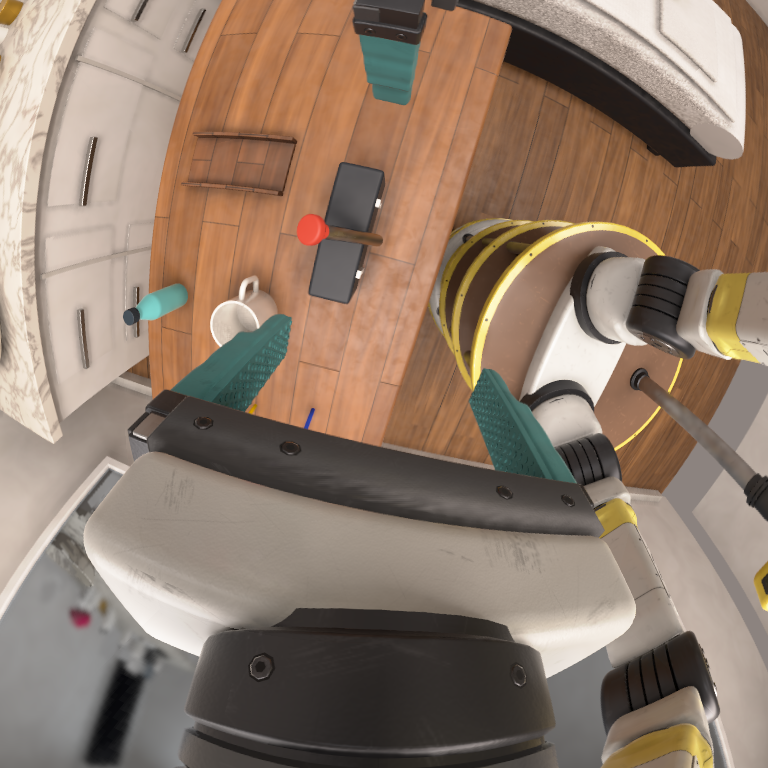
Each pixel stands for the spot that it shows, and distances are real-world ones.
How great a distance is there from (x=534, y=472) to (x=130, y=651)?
3.694 feet

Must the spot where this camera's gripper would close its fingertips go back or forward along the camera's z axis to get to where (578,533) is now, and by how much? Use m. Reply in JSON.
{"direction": "back", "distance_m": 0.119}

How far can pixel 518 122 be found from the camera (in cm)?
105.0

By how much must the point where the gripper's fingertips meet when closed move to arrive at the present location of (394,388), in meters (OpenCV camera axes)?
(0.022, 0.023, 0.538)

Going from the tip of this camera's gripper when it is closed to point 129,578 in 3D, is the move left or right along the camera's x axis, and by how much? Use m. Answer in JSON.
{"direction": "left", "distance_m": 0.039}

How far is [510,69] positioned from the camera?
92.3 cm

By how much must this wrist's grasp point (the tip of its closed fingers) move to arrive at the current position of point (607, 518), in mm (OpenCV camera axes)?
(288, 187, 151)

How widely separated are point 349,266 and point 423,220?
7.68 inches

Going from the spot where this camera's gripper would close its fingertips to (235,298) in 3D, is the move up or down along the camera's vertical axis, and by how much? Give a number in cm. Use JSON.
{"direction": "up", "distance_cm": 14.0}

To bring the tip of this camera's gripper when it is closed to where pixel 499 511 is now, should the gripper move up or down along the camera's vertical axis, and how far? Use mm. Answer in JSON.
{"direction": "down", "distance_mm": 41}

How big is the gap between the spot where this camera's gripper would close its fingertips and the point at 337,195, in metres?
0.371

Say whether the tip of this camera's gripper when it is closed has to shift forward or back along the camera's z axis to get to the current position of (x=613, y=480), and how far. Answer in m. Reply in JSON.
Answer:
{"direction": "forward", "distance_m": 0.207}

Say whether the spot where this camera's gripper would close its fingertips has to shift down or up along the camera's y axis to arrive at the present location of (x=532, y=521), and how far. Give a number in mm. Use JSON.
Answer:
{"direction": "down", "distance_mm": 44}

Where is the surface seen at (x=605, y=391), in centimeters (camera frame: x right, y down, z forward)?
(49.8, 1.7, 63.1)

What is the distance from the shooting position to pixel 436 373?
160.6 cm

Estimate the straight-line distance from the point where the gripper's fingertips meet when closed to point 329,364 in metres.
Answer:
0.528

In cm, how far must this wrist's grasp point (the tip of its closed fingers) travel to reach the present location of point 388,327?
48.7

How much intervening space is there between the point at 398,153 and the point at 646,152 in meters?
1.607

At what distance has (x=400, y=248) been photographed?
1.935 feet

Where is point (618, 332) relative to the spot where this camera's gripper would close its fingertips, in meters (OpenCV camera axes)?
(0.369, -0.068, 0.242)
